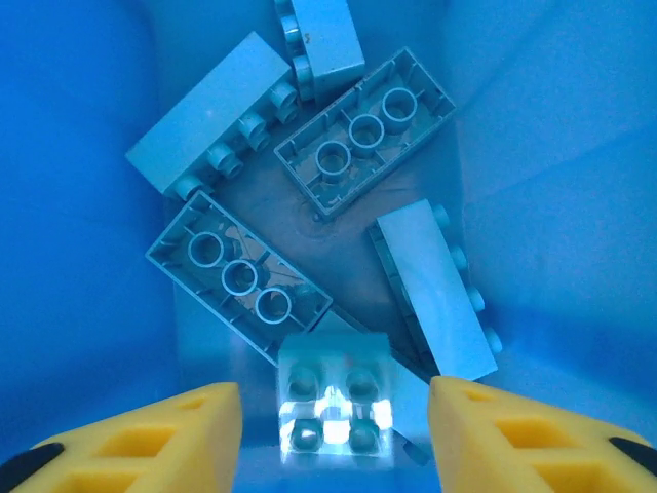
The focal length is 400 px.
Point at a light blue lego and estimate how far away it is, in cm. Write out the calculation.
Position in the image: (199, 143)
Edges: (156, 187), (285, 62)
Size in the image = sqrt((285 - 156)^2 + (187 - 62)^2) = 180 px
Physical size ≈ 6.2 cm
Depth = focal length * physical size / size in the image = 400 * 6.2 / 180 = 13.8 cm
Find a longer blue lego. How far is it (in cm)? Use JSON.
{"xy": [324, 50], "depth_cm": 14.0}
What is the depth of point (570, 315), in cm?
10.1
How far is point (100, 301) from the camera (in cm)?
11.6
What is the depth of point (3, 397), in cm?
8.1
